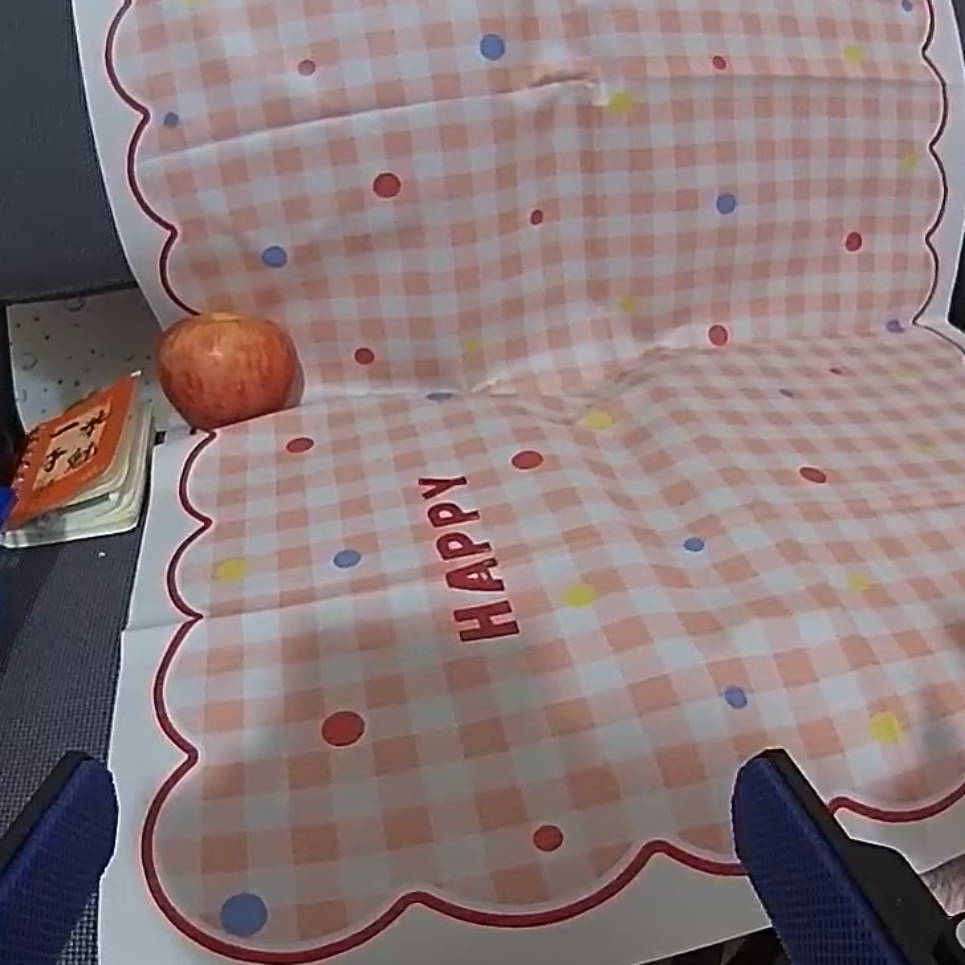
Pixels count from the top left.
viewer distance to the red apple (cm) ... 44.1
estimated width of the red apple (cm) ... 8.1
